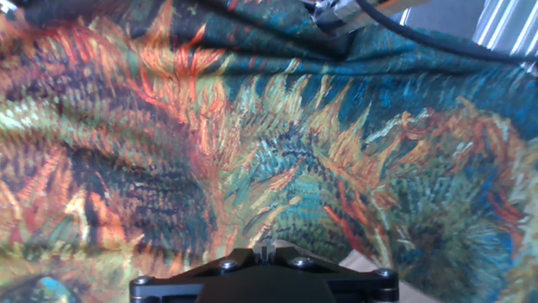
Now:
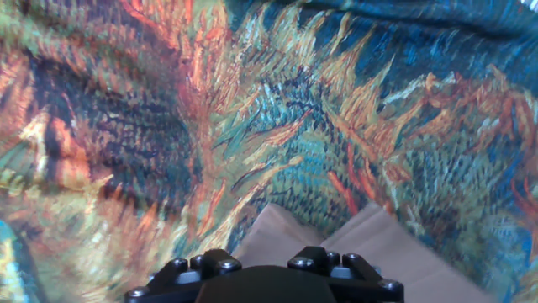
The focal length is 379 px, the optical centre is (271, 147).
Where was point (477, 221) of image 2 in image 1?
[461, 231]
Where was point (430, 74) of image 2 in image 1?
[405, 112]
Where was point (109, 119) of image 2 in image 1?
[136, 187]
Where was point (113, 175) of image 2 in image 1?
[143, 234]
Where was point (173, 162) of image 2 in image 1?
[192, 215]
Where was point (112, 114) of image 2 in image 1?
[137, 183]
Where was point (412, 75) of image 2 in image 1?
[388, 115]
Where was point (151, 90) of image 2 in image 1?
[168, 160]
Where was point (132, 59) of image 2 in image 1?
[150, 137]
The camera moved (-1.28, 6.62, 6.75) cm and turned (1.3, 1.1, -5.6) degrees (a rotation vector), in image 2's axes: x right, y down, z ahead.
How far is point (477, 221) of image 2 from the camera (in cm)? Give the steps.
Same point in image 1: (461, 231)
Lens distortion: small
Without the rotation = (461, 231) rotated by (-1.3, -1.1, 5.6) degrees = (444, 257)
Parallax in y = 257 - 221 = 36 px
Pixels from centre = 257 - 147 = 110 px
Depth = (focal length * move down - pixels from centre * move ahead) / parallax = (379 * 6.62 - 110 * 6.75) / 36 = (2508.98 - 742.5) / 36 = 1766.48 / 36 = 49.1 cm
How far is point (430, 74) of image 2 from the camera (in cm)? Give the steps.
Same point in image 1: (405, 112)
Lens distortion: small
Without the rotation = (405, 112) rotated by (-1.3, -1.1, 5.6) degrees = (399, 134)
Parallax in y = 134 - 74 = 60 px
Pixels from centre = 134 - 147 = -13 px
Depth = (focal length * move down - pixels from centre * move ahead) / parallax = (379 * 6.62 - (-13) * 6.75) / 60 = (2508.98 - (-87.75)) / 60 = 2596.73 / 60 = 43.3 cm
